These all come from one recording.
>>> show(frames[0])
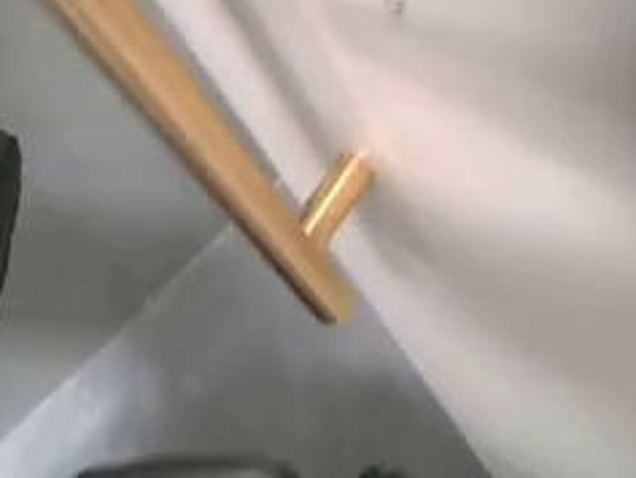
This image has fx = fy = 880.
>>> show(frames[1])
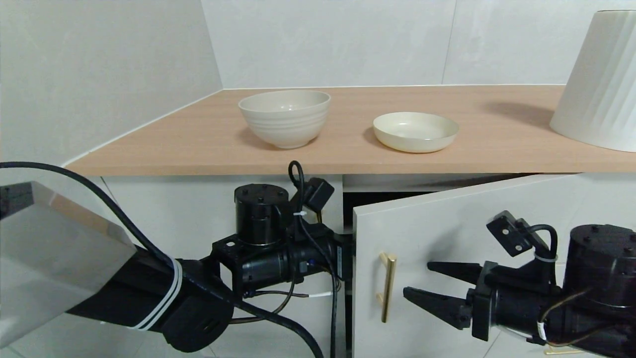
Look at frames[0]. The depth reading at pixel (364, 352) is 85.6 centimeters.
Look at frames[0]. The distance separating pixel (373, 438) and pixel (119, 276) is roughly 30.9 centimeters.
